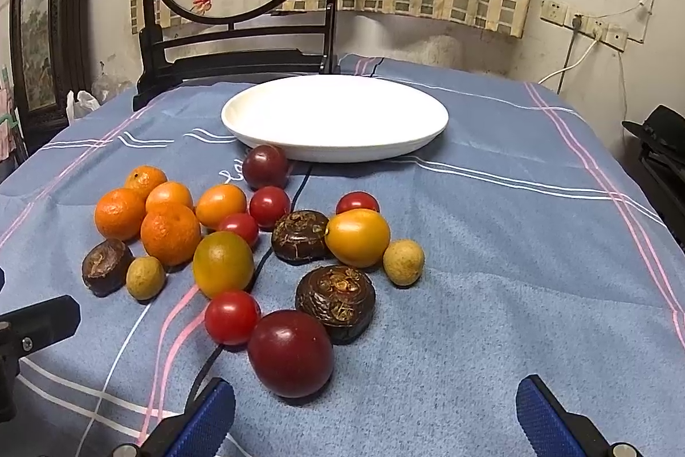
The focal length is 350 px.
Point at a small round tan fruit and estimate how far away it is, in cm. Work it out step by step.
Location: (404, 259)
Edges: (403, 239), (403, 286)
Size in the image = 286 - 239 = 47 px
Real size ≈ 2.8 cm
Distance from the camera = focal length * real size / size in the image = 350 * 2.8 / 47 = 20.9 cm
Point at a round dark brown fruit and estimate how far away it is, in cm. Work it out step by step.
Location: (338, 295)
Edges: (309, 271), (368, 325)
Size in the image = sqrt((368 - 309)^2 + (325 - 271)^2) = 80 px
Real size ≈ 4.3 cm
Distance from the camera = focal length * real size / size in the image = 350 * 4.3 / 80 = 18.8 cm
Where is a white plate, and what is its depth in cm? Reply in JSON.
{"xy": [319, 117], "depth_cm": 38.9}
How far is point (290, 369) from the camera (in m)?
0.143
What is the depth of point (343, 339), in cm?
18.6
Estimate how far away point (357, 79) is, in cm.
44.0
